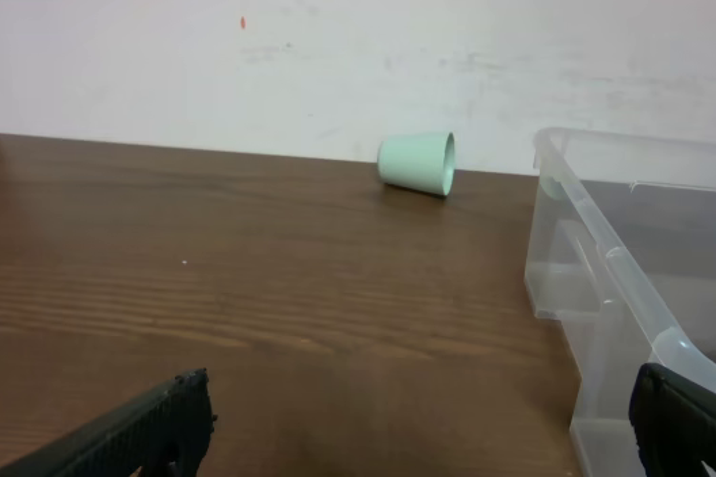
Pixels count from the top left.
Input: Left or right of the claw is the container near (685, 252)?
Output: The side of the gripper that the container near (685, 252) is on is the right.
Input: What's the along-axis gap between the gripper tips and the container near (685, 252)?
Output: The forward distance from the fingertips along the approach axis to the container near (685, 252) is 28.8 centimetres.
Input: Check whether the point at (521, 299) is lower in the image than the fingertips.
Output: No.
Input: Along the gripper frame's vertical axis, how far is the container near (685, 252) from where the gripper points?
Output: The up/down offset of the container near (685, 252) from the tool axis, in the gripper frame, is 12.2 centimetres down.
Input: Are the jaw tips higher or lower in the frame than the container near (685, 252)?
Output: In the frame, the jaw tips appear lower than the container near (685, 252).
